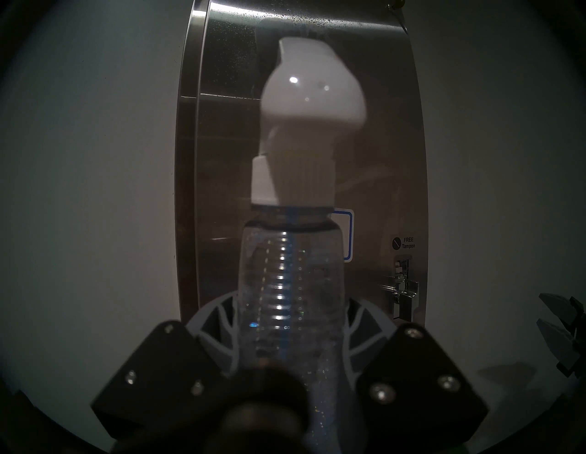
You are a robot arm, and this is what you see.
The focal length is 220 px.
The point at <482, 122> further away than the point at <358, 222>?
A) No
B) Yes
Answer: B
Would you say the point at <177, 134> sits under 0.4 m away from the camera?
A) No
B) Yes
Answer: B
Determine whether the point at <96, 306> is positioned farther from the camera than the point at <476, 248>.
A) Yes
B) No
Answer: B
I'd like the distance from the camera to the point at <179, 366>.
A) 0.097 m
B) 0.061 m
Answer: B
Give me the range from the camera to the point at <234, 11>.
A) 0.091 m
B) 0.376 m
C) 0.185 m
D) 0.045 m
Answer: C
Tell me how far it is between the point at <482, 122> and the point at <177, 134>.
A) 0.722 m
B) 0.428 m
Answer: A
